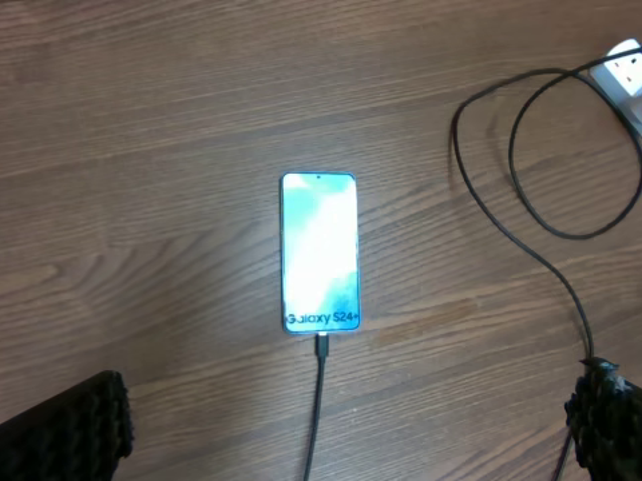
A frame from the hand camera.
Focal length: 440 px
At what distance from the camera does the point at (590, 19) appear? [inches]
20.7
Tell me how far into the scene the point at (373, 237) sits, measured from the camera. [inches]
17.7
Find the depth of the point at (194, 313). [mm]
414
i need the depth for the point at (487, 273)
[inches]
18.3
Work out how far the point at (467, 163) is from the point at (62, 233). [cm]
41.3
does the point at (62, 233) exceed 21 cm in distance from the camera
Yes.
